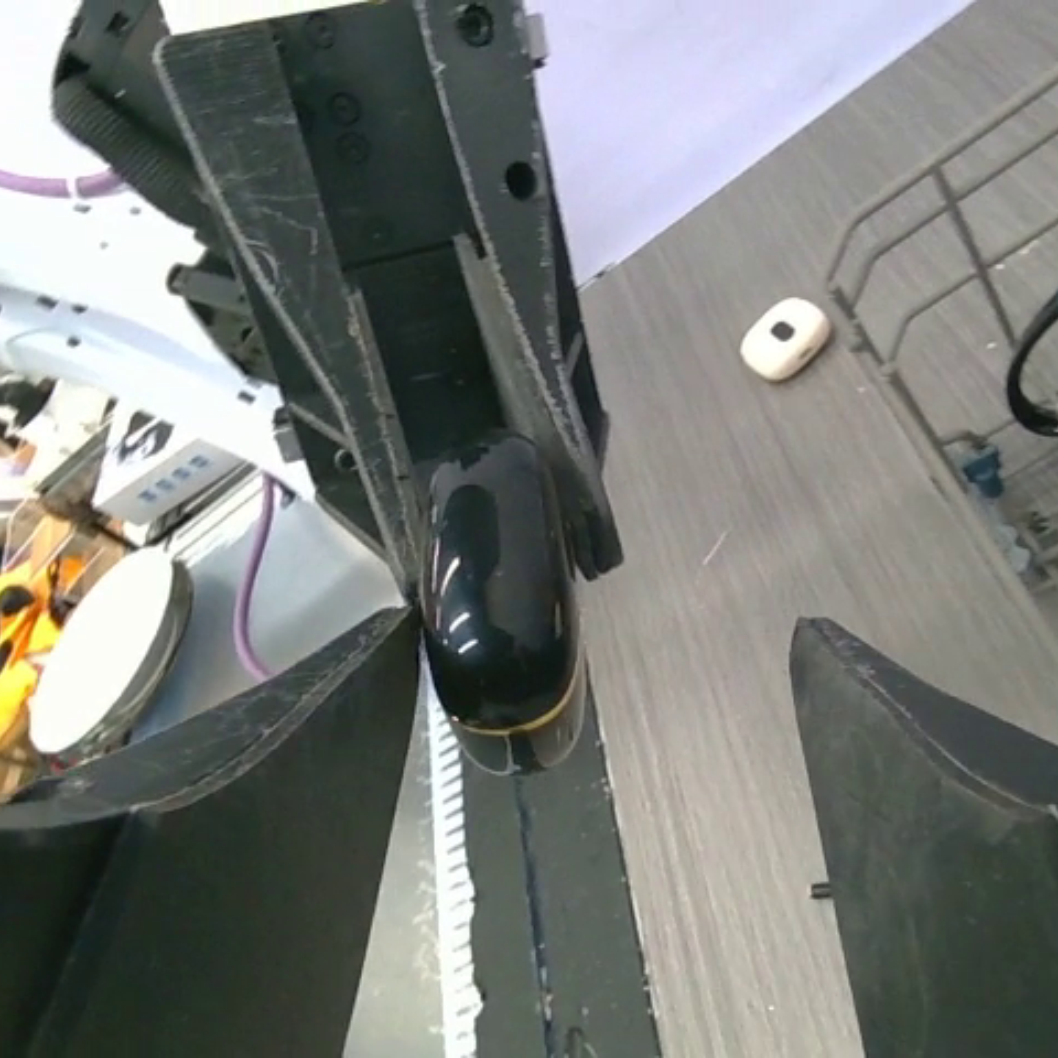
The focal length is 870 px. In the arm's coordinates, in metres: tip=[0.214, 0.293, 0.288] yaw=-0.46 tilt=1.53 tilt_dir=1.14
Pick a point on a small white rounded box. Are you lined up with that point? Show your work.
Small white rounded box: at (785, 338)
Spot straight below the gripper: (602, 632)
Gap right in the image ≈ -0.032 m (as if seen from straight overhead; perspective puts the point's pixel right of the landing spot)
Gap up in the image ≈ 0.330 m
Image right, in the arm's axes = (cos(yaw), sin(yaw)) = (cos(-0.46), sin(-0.46)) = (0.896, -0.444)
Image up, in the arm's axes = (-sin(yaw), cos(yaw)) = (0.444, 0.896)
Move = gap right × image right + gap up × image up = -0.032 × (0.896, -0.444) + 0.330 × (0.444, 0.896) = (0.118, 0.310) m
Goal = tip + move = (0.214, 0.293) + (0.118, 0.310) = (0.332, 0.603) m
Length of the move = √(0.118² + 0.310²) = 0.332 m
Lined up (within 0.02 m)? 0.332 ≥ 0.02, so no
